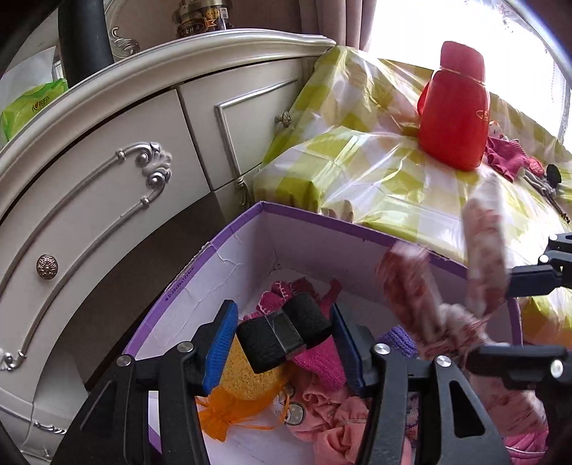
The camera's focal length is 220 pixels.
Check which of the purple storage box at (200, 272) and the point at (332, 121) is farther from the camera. The point at (332, 121).
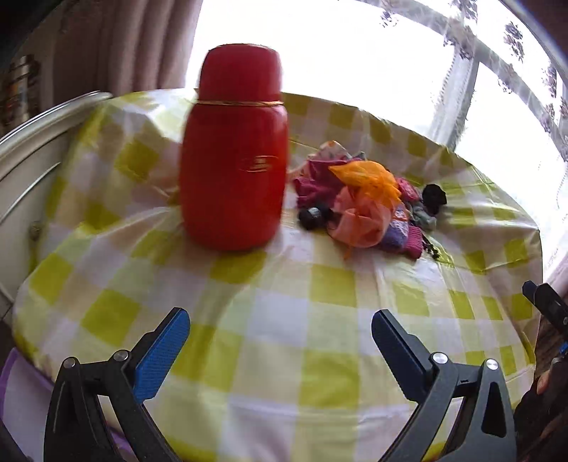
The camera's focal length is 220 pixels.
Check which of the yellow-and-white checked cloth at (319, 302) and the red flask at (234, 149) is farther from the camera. The yellow-and-white checked cloth.
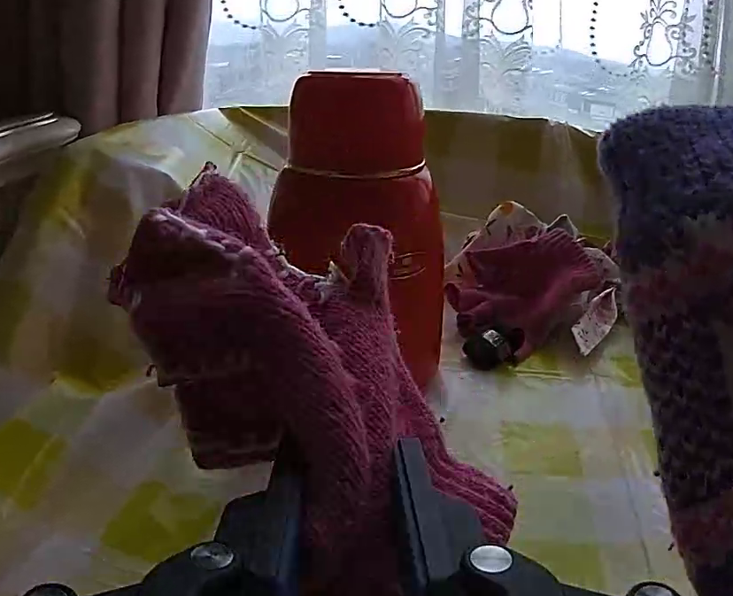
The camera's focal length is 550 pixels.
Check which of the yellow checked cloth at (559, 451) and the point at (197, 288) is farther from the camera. The yellow checked cloth at (559, 451).
